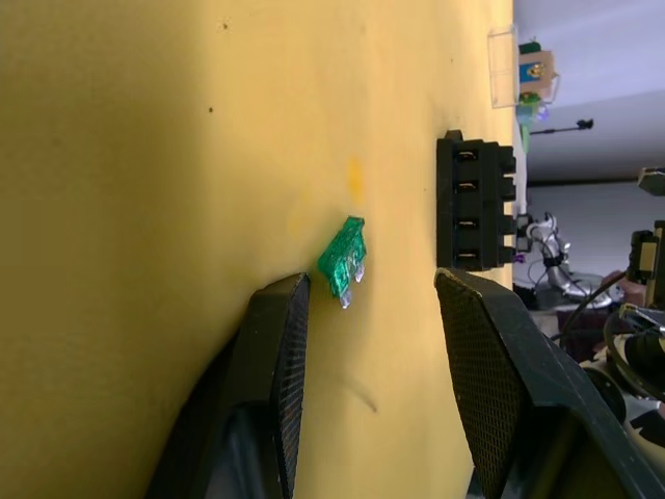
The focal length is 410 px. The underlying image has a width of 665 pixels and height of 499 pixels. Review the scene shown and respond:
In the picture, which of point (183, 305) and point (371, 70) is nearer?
point (183, 305)

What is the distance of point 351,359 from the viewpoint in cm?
11.6

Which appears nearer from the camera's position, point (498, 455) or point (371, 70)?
point (498, 455)

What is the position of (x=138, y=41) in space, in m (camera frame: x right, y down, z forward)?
(-0.029, -0.031, 0.061)

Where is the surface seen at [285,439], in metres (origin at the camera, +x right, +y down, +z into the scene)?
(-0.007, 0.030, 0.064)

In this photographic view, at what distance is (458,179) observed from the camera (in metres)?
0.203

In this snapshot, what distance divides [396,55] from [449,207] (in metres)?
0.079

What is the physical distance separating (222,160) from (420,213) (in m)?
0.128

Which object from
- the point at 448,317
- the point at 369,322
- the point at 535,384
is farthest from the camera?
the point at 369,322

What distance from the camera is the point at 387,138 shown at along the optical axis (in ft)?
0.469

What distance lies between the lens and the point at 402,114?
15.9cm

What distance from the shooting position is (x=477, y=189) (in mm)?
201

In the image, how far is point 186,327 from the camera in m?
0.069

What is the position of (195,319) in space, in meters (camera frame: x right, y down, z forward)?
(-0.023, 0.012, 0.071)

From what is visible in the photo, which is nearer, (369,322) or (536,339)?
(536,339)

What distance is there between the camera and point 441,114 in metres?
0.219

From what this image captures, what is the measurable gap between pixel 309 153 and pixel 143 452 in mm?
70

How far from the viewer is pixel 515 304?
0.237 ft

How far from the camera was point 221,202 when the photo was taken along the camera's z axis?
0.245 ft

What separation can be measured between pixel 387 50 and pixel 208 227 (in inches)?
4.13

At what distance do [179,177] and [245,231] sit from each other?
0.059 feet

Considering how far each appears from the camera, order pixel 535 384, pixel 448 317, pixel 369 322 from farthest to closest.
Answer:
1. pixel 369 322
2. pixel 448 317
3. pixel 535 384

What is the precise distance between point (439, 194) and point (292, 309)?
0.151 meters
